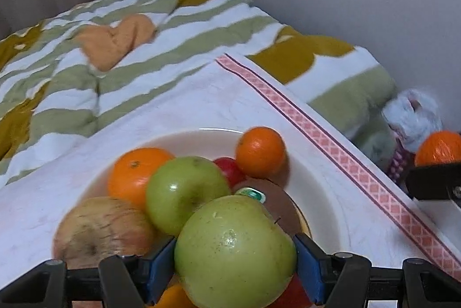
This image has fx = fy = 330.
distance camera to the green apple near [235, 260] (cm): 12
width of the green apple near [235, 260] (cm): 5
